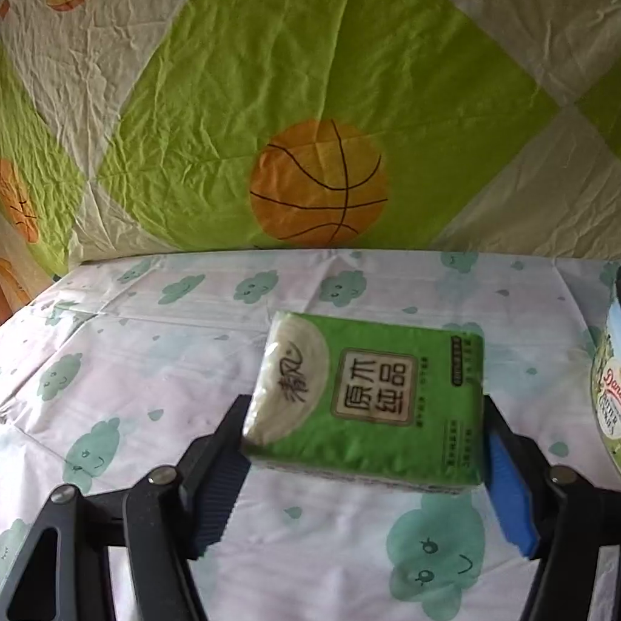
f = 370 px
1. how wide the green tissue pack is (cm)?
6.5 centimeters
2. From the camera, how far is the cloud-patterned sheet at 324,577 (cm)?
13.1 centimeters
